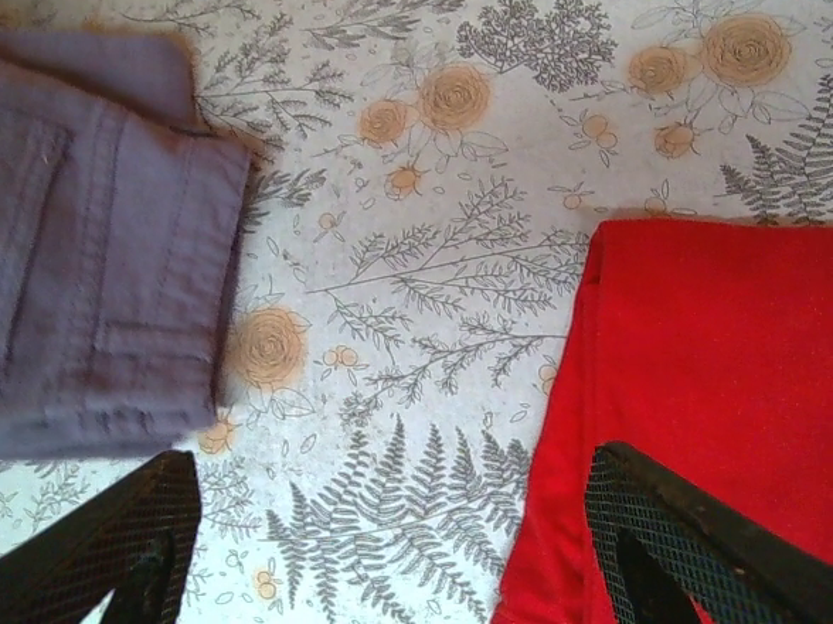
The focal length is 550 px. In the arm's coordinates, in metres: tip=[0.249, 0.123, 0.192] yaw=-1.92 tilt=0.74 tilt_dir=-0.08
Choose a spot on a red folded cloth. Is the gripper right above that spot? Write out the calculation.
Red folded cloth: at (720, 355)
Spot straight below the gripper: (478, 440)
Gap right in the image ≈ 0.106 m
Gap up in the image ≈ 0.034 m
Image right, in the arm's axes = (cos(yaw), sin(yaw)) = (cos(-1.92), sin(-1.92)) = (-0.342, -0.940)
Image up, in the arm's axes = (-sin(yaw), cos(yaw)) = (0.940, -0.342)
Move = gap right × image right + gap up × image up = 0.106 × (-0.342, -0.940) + 0.034 × (0.940, -0.342) = (-0.004, -0.111) m
Goal = tip + move = (0.249, 0.123) + (-0.004, -0.111) = (0.245, 0.012) m
Distance to move = √((-0.004)² + (-0.111)²) = 0.111 m
Lined up (within 0.02 m)? 0.111 ≥ 0.02, so no
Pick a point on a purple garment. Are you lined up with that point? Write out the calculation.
Purple garment: at (68, 285)
Spot straight below the gripper: (478, 440)
Gap right in the image ≈ -0.186 m
Gap up in the image ≈ 0.075 m
Image right, in the arm's axes = (cos(yaw), sin(yaw)) = (cos(-1.92), sin(-1.92)) = (-0.342, -0.940)
Image up, in the arm's axes = (-sin(yaw), cos(yaw)) = (0.940, -0.342)
Move = gap right × image right + gap up × image up = -0.186 × (-0.342, -0.940) + 0.075 × (0.940, -0.342) = (0.134, 0.149) m
Goal = tip + move = (0.249, 0.123) + (0.134, 0.149) = (0.383, 0.272) m
Distance to move = √(0.134² + 0.149²) = 0.200 m
Lined up (within 0.02 m)? 0.200 ≥ 0.02, so no
